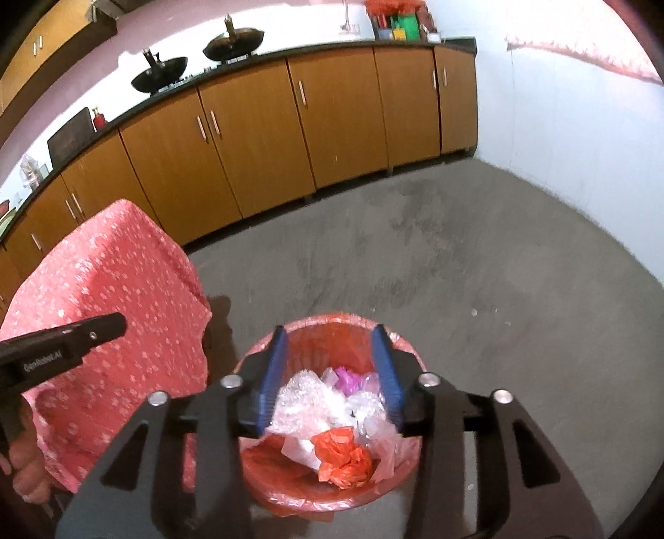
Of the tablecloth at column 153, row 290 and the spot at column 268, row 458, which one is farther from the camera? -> tablecloth at column 153, row 290
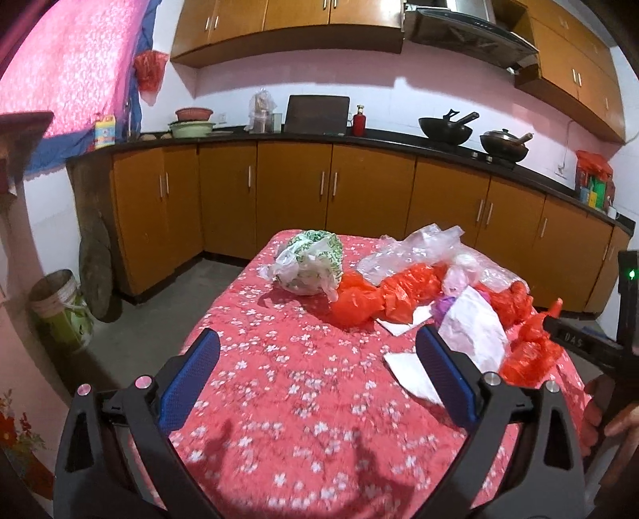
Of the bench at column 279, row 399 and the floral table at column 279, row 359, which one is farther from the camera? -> floral table
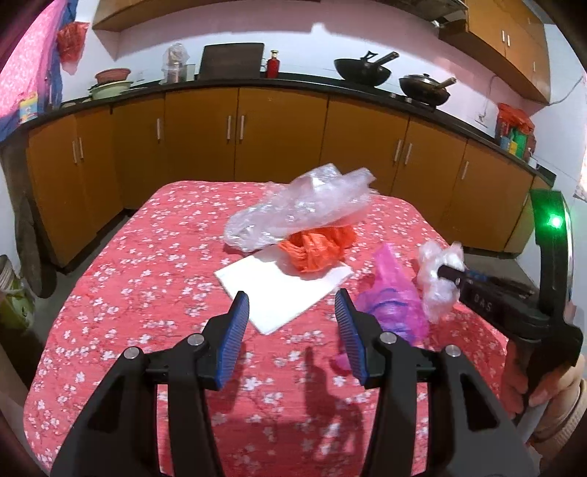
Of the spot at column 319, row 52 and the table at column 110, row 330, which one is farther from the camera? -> spot at column 319, row 52
